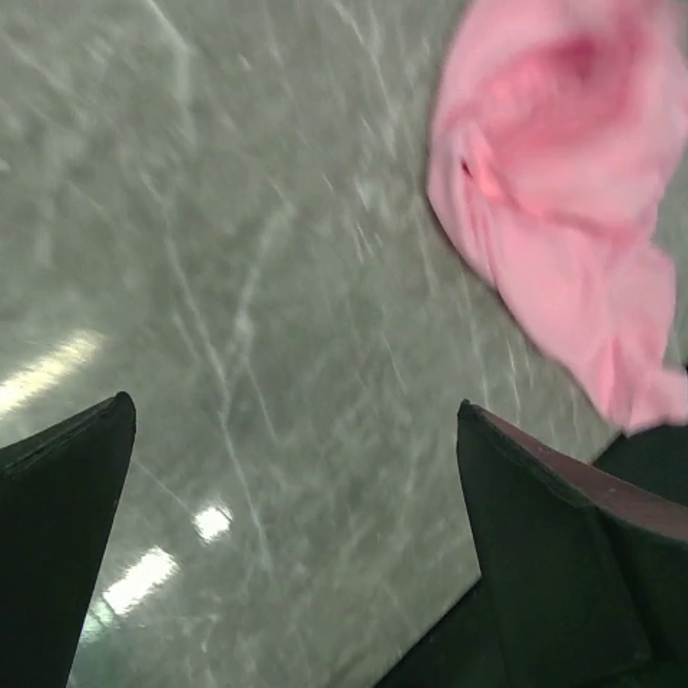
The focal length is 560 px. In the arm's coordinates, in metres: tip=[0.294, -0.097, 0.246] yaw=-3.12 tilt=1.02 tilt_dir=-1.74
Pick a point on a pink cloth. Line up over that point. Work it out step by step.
Pink cloth: at (568, 115)
Going straight down, the gripper lands at: (203, 411)
Offset right in the picture ≈ 0.293 m
Offset up in the picture ≈ 0.251 m
Picture right, in the arm's axes = (cos(yaw), sin(yaw)) = (cos(-3.12), sin(-3.12)) = (-1.000, -0.022)
Picture up, in the arm's axes = (-sin(yaw), cos(yaw)) = (0.022, -1.000)
Move = offset right * picture right + offset up * picture up = 0.293 * (-1.000, -0.022) + 0.251 * (0.022, -1.000) = (-0.287, -0.257) m
Goal = tip + move = (0.294, -0.097) + (-0.287, -0.257) = (0.007, -0.354) m
Length of the move = sqrt((-0.287)^2 + (-0.257)^2) = 0.385 m
Lined up already (within 0.02 m)? 0.385 >= 0.02, so no
